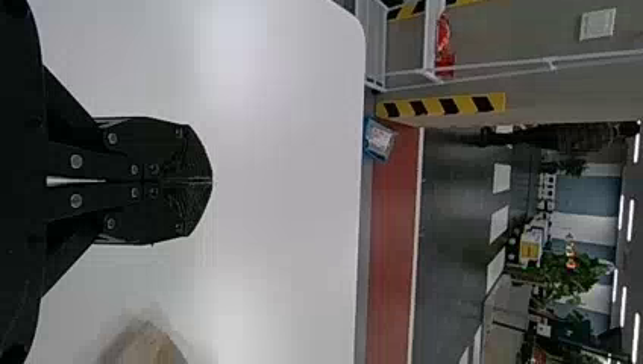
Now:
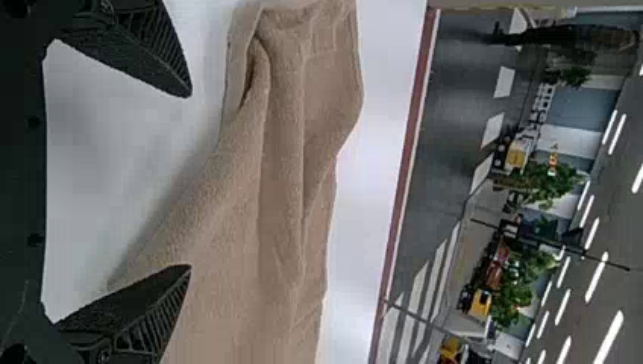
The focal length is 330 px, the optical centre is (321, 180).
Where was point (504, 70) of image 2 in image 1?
[498, 167]
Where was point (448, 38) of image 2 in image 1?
[435, 148]
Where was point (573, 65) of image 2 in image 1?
[568, 156]
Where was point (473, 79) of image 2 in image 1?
[468, 178]
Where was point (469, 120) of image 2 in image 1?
[471, 216]
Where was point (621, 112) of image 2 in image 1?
[628, 197]
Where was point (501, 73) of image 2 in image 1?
[496, 170]
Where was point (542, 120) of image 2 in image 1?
[550, 208]
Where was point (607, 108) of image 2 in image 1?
[613, 194]
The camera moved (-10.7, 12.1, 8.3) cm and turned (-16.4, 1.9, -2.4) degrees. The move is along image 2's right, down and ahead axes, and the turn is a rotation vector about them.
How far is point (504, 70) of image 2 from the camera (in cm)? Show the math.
Same point in image 1: (498, 167)
Lens distortion: small
Corrected for the turn = (498, 167) rotated by (16.4, -1.9, 2.4) degrees = (495, 77)
Disparity in x = 495 - 504 = -9 px, too small to triangulate
Depth: about 597.3 cm
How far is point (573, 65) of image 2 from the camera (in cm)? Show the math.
Same point in image 1: (568, 156)
Lens distortion: small
Corrected for the turn = (568, 156) rotated by (16.4, -1.9, 2.4) degrees = (568, 69)
Disparity in x = 568 - 573 = -5 px, too small to triangulate
Depth: about 1150.5 cm
